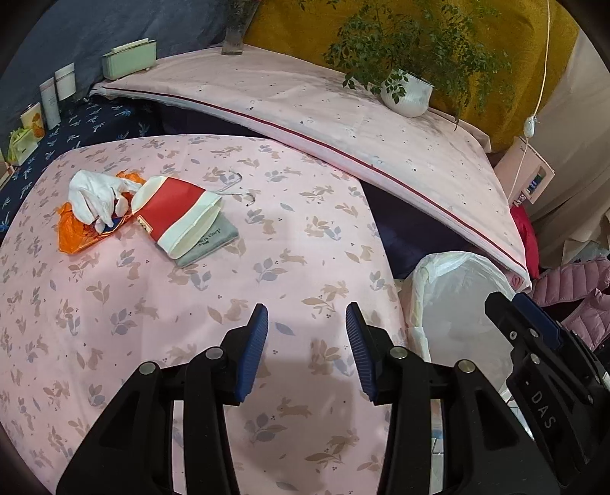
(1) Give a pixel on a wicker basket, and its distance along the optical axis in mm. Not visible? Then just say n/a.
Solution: n/a
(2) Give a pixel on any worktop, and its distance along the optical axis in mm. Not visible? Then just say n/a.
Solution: [305, 267], 253 mm
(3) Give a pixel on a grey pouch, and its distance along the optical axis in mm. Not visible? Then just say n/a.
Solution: [210, 244], 236 mm
